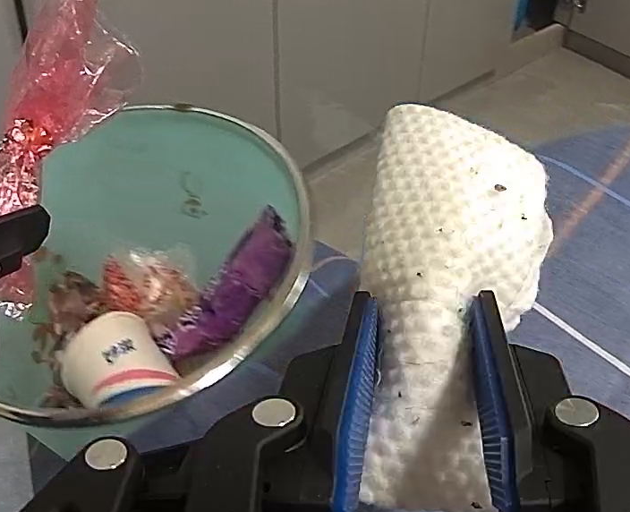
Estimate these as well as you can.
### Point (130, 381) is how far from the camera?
about 0.294 m

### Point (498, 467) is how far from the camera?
about 0.076 m

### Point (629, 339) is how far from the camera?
about 0.203 m

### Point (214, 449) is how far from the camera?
about 0.076 m

